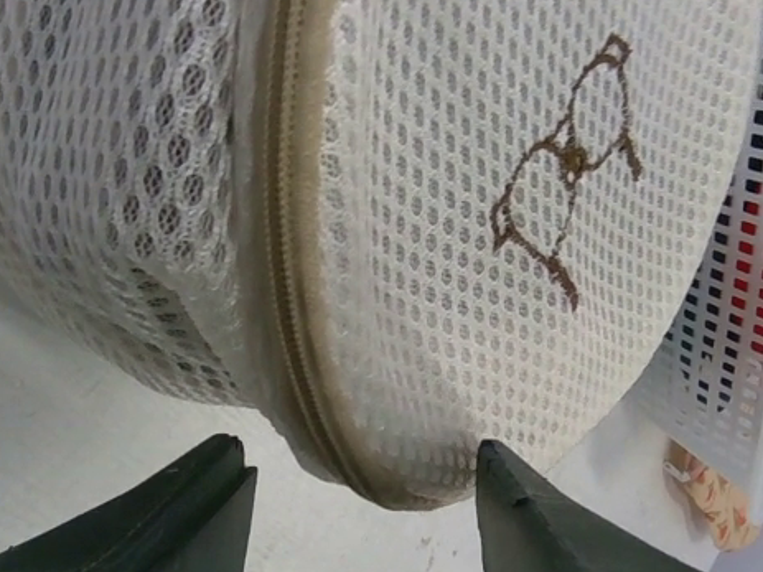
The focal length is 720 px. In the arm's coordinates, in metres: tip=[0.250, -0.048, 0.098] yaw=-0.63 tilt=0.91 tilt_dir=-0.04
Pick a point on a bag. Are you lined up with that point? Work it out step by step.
Bag: at (341, 183)
Where the gripper would land if lowered straight down: (359, 450)
Error right in the image ~ -0.021 m
Error up in the image ~ 0.059 m
Image right, in the arm's axes = (cos(yaw), sin(yaw)) = (cos(-0.63), sin(-0.63)) = (0.808, -0.589)
Image up, in the arm's axes = (-sin(yaw), cos(yaw)) = (0.589, 0.808)
Move = error right * image right + error up * image up = -0.021 * (0.808, -0.589) + 0.059 * (0.589, 0.808) = (0.018, 0.060) m
Goal = tip + move = (0.250, -0.048) + (0.018, 0.060) = (0.268, 0.012) m
Distance to move = sqrt(0.018**2 + 0.060**2) = 0.063 m
Lined up (within 0.02 m)? 0.063 >= 0.02, so no
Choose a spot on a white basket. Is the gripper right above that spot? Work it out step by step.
White basket: at (748, 323)
Where the gripper would land if lowered straight down: (359, 450)
Error right in the image ~ 0.272 m
Error up in the image ~ -0.048 m, ignoring height (the point only appears above the landing spot because of the viewpoint)
Image right, in the arm's axes = (cos(yaw), sin(yaw)) = (cos(-0.63), sin(-0.63)) = (0.808, -0.589)
Image up, in the arm's axes = (-sin(yaw), cos(yaw)) = (0.589, 0.808)
Move = error right * image right + error up * image up = 0.272 * (0.808, -0.589) + (-0.048) * (0.589, 0.808) = (0.192, -0.199) m
Goal = tip + move = (0.250, -0.048) + (0.192, -0.199) = (0.442, -0.247) m
Distance to move = sqrt(0.192**2 + (-0.199)**2) = 0.277 m
Lined up (within 0.02 m)? 0.277 >= 0.02, so no
